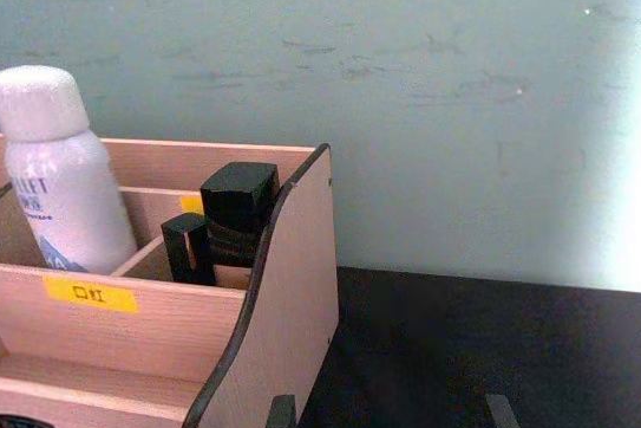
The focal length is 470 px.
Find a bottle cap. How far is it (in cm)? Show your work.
Pixel: (38, 108)
Opposite edges: (32, 65), (45, 140)
Apparent size = sqrt((45 - 32)**2 + (140 - 65)**2) = 76 px
Real size ~ 3.3 cm
Depth = focal length * real size / apparent size = 470 * 3.3 / 76 = 20.4 cm
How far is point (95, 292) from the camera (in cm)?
22.3
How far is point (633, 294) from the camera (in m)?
0.374
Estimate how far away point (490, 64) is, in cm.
32.9
